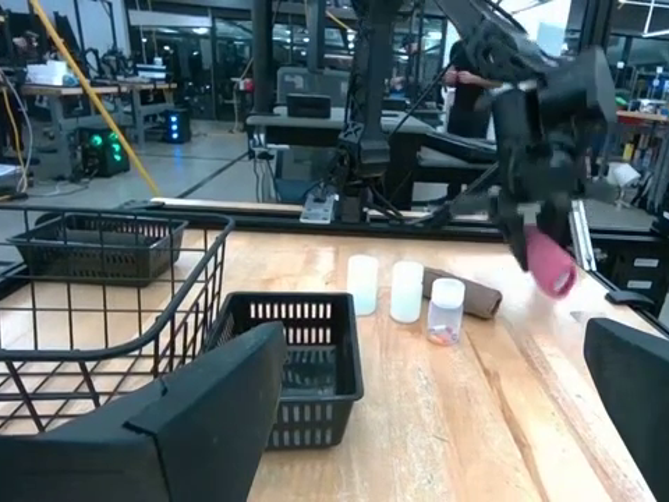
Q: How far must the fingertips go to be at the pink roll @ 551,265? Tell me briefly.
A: 16.8 inches, roughly.
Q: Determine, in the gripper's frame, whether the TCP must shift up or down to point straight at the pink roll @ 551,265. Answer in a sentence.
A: Move down.
